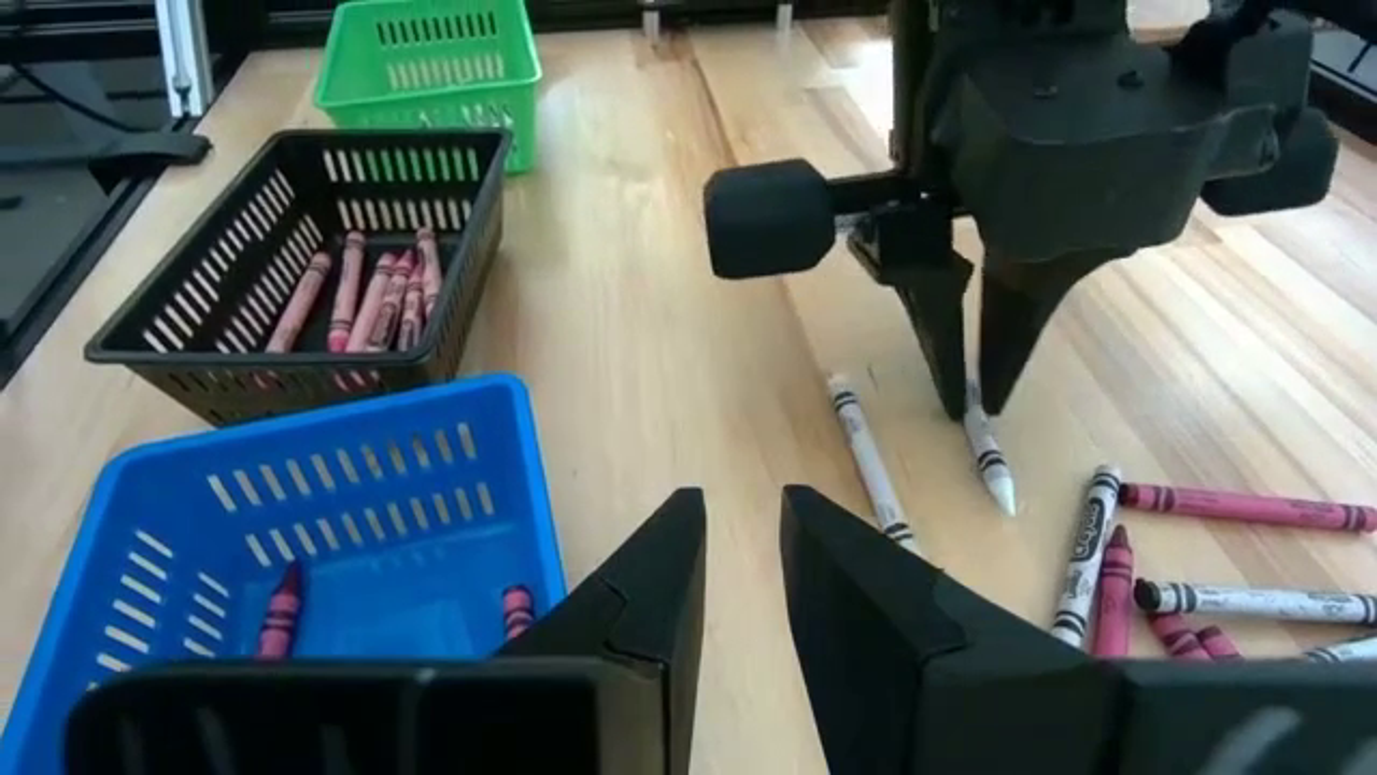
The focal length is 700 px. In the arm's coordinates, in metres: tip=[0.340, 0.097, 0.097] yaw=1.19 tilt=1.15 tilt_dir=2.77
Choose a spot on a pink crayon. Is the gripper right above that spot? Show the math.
Pink crayon: pixel (1287, 513)
Spot straight below the gripper: (731, 754)
Gap right in the picture ≈ 0.191 m
Gap up in the picture ≈ 0.074 m
Picture right, in the arm's axes = (cos(yaw), sin(yaw)) = (cos(1.19), sin(1.19)) = (0.372, 0.928)
Picture up, in the arm's axes = (-sin(yaw), cos(yaw)) = (-0.928, 0.372)
Move = gap right * picture right + gap up * picture up = 0.191 * (0.372, 0.928) + 0.074 * (-0.928, 0.372) = (0.002, 0.205) m
New position = tip + move = (0.340, 0.097) + (0.002, 0.205) = (0.342, 0.302) m
Distance to move = sqrt(0.002^2 + 0.205^2) = 0.205 m
Lined up (within 0.02 m)? 0.205 >= 0.02, so no
